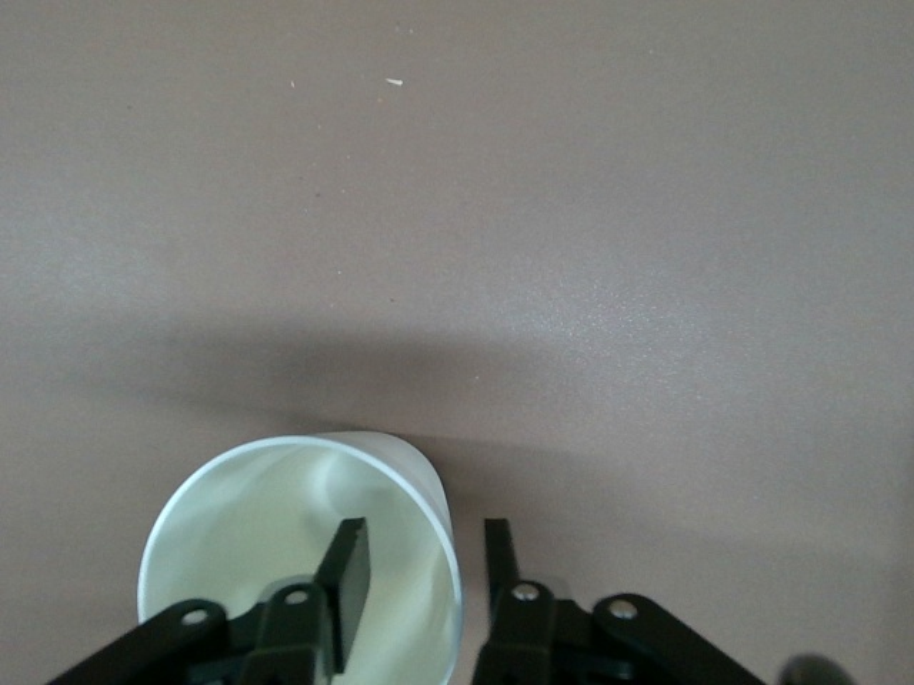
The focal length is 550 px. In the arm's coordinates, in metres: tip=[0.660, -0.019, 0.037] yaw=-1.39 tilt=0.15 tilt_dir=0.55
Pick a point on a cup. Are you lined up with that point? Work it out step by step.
Cup: at (300, 551)
Spot straight below the gripper: (434, 515)
Error right in the image: about -0.044 m
Error up in the image: about -0.008 m
Image right, in the arm's axes = (cos(yaw), sin(yaw)) = (cos(-1.39), sin(-1.39)) = (0.180, -0.984)
Image up, in the arm's axes = (-sin(yaw), cos(yaw)) = (0.984, 0.180)
Move = error right * image right + error up * image up = -0.044 * (0.180, -0.984) + (-0.008) * (0.984, 0.180) = (-0.016, 0.042) m
New position = tip + move = (0.660, -0.019) + (-0.016, 0.042) = (0.644, 0.023) m
Distance to move = sqrt((-0.016)^2 + 0.042^2) = 0.045 m
Lined up (within 0.02 m)? 0.045 >= 0.02, so no
